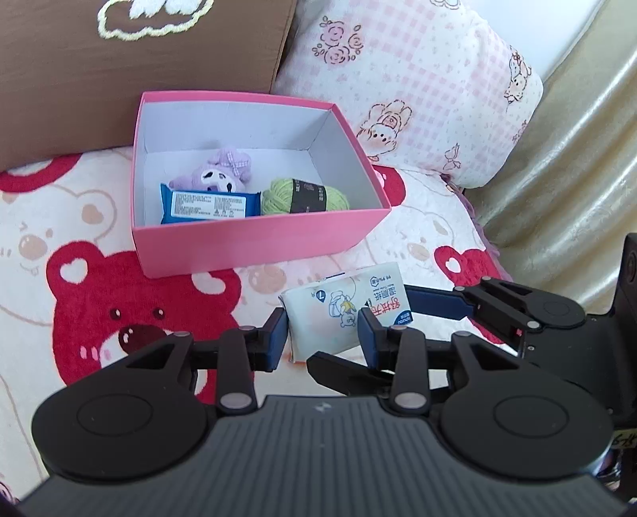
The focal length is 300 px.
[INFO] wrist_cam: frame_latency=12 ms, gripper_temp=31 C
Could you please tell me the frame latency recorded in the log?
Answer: The recorded frame latency is 12 ms.
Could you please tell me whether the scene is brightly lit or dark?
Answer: Brightly lit
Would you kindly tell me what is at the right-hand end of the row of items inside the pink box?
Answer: A ball of green yarn
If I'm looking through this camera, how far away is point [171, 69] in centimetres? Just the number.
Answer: 29.6
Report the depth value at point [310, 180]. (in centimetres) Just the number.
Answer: 47.4
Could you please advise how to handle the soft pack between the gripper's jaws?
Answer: Grip it gently, without squeezing hard
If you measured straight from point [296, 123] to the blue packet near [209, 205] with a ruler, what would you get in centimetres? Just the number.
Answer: 20.3
